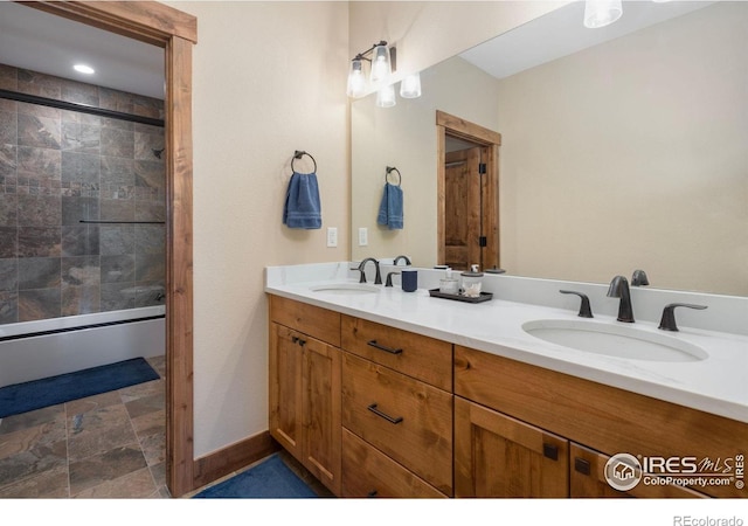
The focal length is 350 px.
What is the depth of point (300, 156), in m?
1.938
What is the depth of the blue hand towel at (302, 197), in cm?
189.1
